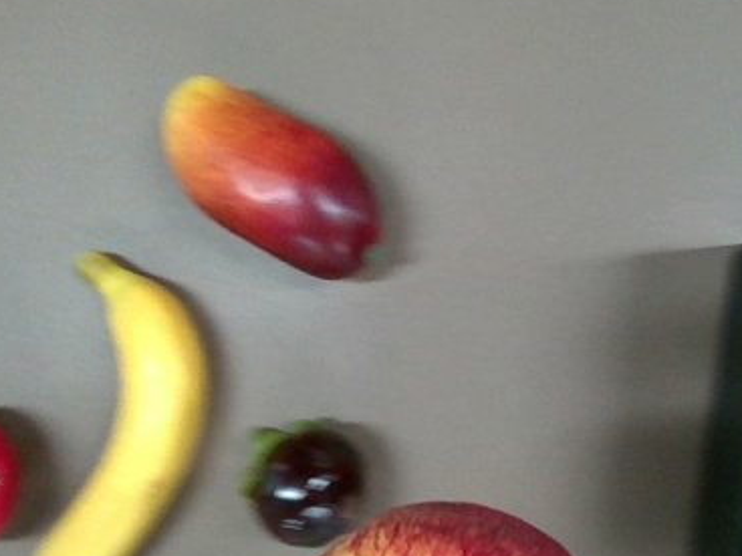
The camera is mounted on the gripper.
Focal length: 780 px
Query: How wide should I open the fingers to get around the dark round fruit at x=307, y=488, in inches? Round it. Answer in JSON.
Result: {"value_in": 2}
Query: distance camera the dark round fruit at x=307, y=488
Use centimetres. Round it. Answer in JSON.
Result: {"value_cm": 38}
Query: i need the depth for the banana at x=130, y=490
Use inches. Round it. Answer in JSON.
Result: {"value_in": 16}
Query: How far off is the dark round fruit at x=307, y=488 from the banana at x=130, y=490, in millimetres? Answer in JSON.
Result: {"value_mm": 97}
